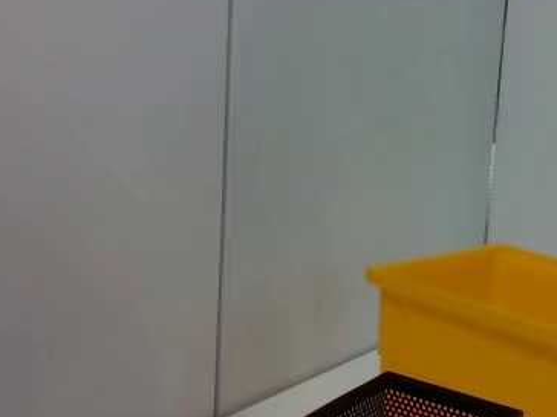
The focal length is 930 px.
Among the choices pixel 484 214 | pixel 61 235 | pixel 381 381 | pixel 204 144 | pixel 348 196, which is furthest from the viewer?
pixel 484 214

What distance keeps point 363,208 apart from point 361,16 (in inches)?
6.19

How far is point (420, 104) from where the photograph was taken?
0.81m

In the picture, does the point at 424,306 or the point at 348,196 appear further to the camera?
the point at 348,196

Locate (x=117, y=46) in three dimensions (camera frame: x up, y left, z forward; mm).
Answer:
(91, 90, 528)

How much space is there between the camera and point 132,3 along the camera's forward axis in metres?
0.53

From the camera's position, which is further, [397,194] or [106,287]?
[397,194]

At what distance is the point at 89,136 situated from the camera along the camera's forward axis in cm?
52.6

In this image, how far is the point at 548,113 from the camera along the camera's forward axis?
0.90m

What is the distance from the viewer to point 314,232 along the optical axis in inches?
28.00

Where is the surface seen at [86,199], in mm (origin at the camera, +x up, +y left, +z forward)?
(5, 108, 532)

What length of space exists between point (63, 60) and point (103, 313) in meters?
0.15

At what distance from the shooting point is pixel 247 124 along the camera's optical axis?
62.7cm

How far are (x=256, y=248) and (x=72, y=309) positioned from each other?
15.8 centimetres

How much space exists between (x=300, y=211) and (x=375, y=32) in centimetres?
15.8

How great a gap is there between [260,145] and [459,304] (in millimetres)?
181

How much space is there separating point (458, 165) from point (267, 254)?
0.943 feet

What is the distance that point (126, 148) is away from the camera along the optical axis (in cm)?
54.7

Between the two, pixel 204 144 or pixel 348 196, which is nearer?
pixel 204 144

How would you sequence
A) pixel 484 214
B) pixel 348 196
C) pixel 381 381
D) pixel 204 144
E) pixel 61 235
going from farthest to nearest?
pixel 484 214 → pixel 348 196 → pixel 204 144 → pixel 61 235 → pixel 381 381

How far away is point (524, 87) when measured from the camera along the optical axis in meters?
0.91

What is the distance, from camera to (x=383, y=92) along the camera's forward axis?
0.75m

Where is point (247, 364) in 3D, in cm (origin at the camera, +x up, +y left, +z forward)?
(-11.2, 2.2, 67.5)
